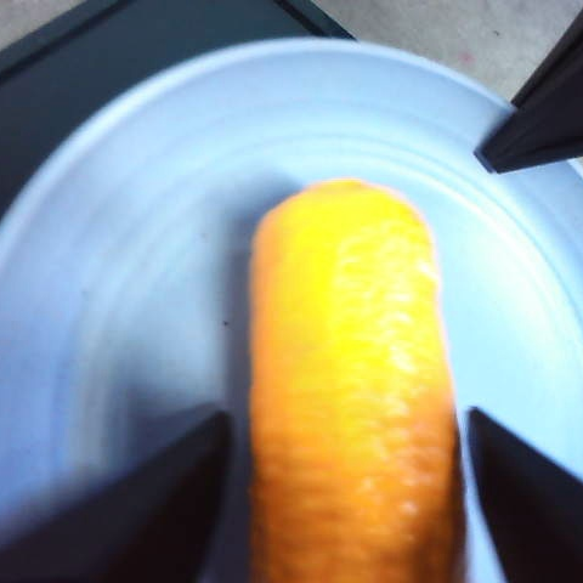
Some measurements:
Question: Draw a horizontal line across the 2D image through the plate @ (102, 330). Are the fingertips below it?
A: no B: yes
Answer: B

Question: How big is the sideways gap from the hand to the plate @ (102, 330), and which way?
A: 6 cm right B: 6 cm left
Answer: B

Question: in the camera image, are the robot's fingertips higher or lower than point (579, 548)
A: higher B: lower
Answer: A

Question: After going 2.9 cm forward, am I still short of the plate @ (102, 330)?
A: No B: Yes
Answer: A

